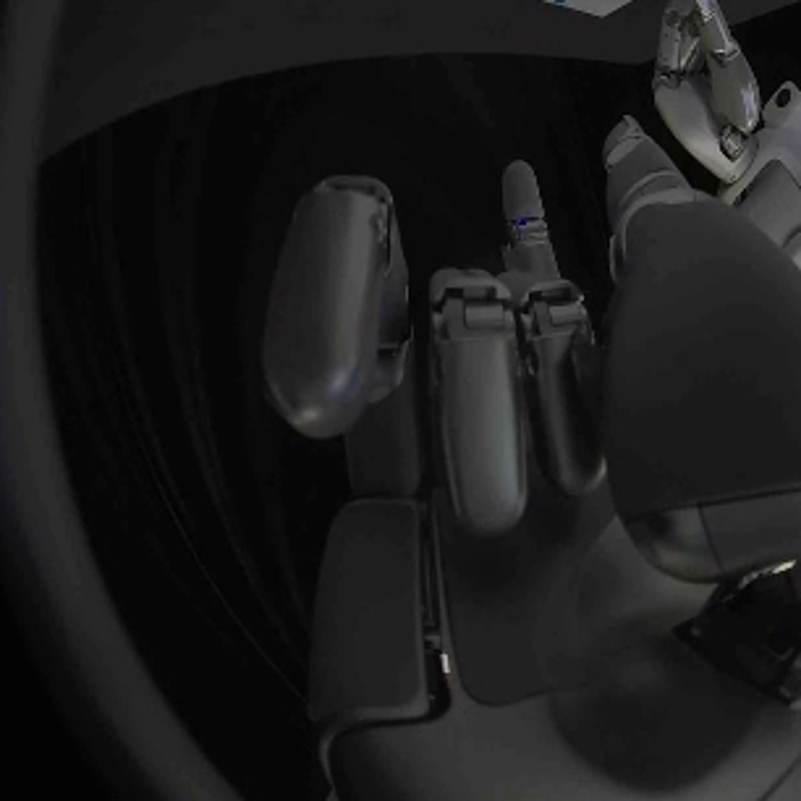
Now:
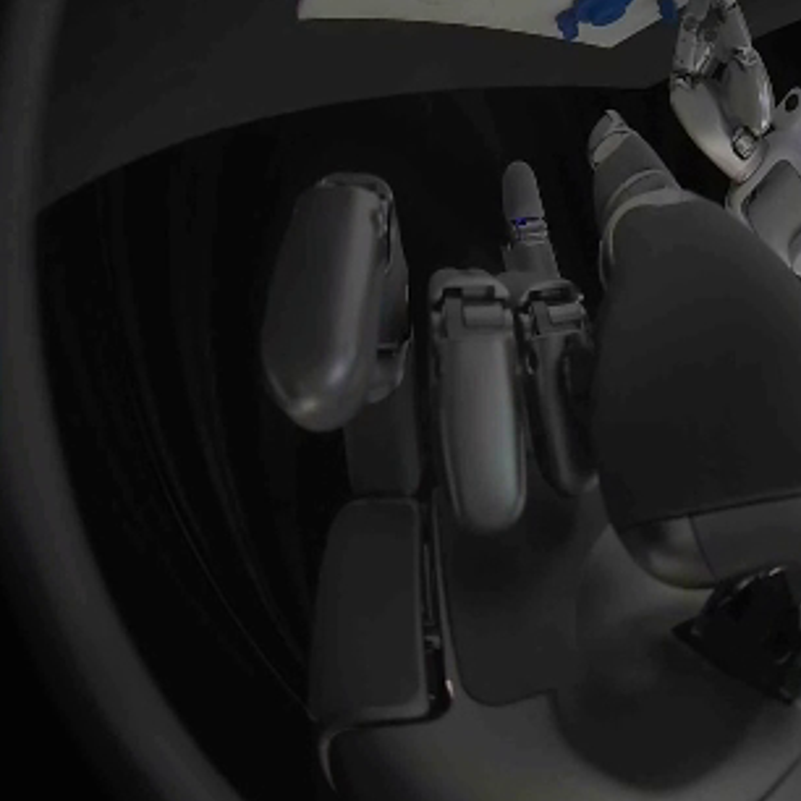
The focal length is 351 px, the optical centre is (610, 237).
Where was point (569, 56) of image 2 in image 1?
[560, 22]
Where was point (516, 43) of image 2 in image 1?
[505, 5]
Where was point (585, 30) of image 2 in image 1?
out of view
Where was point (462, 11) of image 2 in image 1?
out of view
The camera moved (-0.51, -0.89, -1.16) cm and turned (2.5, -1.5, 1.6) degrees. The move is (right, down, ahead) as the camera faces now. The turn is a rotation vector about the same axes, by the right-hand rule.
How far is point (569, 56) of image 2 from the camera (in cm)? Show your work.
Same point in image 1: (560, 22)
Lens distortion: too large to triangulate
Depth ≈ 44.6 cm
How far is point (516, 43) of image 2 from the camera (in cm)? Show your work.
Same point in image 1: (505, 5)
Lens distortion: too large to triangulate
Depth ≈ 34.7 cm
